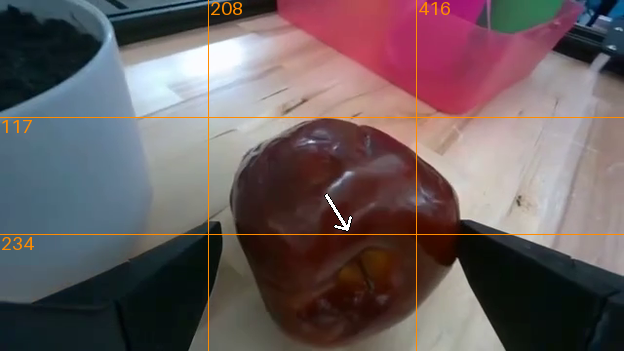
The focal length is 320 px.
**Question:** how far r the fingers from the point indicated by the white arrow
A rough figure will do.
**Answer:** 1 inch.

